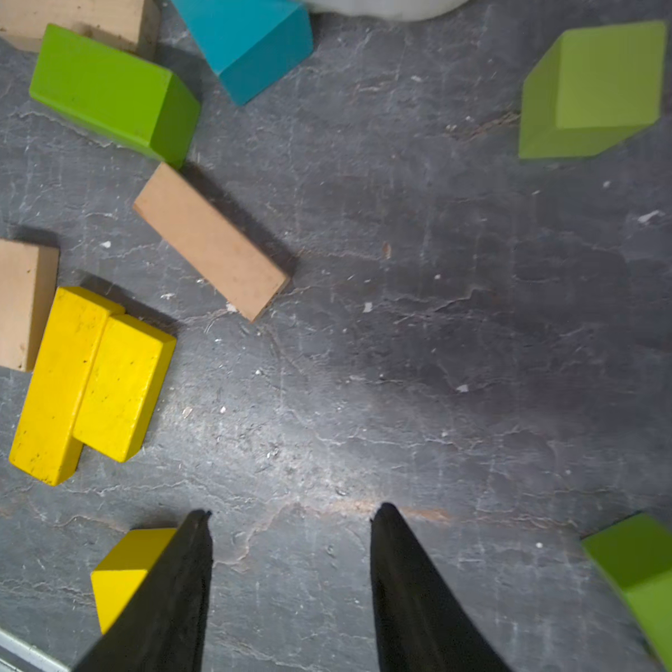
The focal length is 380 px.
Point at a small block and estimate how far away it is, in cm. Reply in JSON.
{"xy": [185, 218], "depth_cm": 16.8}
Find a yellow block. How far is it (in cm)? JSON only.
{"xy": [46, 449], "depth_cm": 18.8}
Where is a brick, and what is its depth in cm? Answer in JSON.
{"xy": [113, 92], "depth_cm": 15.3}
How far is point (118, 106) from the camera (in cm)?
15.3
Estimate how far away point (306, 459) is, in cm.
18.2
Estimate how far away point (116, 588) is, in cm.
16.8
